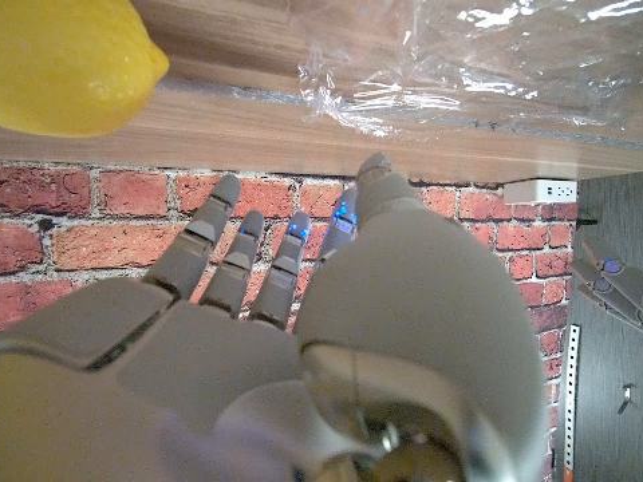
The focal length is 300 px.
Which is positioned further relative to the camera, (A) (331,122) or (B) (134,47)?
(A) (331,122)

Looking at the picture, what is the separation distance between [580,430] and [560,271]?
145.4 centimetres

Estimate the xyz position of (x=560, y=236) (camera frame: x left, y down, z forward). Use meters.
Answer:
(-0.634, -0.009, 0.879)

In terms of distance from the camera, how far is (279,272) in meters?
0.131

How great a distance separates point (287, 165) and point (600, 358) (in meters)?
2.052

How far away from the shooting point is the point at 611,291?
260 mm

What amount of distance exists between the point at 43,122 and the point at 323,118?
0.210 meters

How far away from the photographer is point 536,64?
0.666ft

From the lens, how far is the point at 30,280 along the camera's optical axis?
0.341 metres

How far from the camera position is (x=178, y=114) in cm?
24.0

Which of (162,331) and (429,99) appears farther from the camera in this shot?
(429,99)

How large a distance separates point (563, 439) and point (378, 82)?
7.832 feet

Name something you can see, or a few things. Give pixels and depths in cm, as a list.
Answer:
- wrap (498,54): 18.8 cm
- lemon (3,54): 7.8 cm

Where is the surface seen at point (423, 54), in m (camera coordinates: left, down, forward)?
(-0.056, -0.097, 0.178)

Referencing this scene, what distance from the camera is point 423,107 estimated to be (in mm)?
252

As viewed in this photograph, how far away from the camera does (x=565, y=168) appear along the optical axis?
0.589 m

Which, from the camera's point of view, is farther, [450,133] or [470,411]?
[450,133]

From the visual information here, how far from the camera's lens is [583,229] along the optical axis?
1770 millimetres
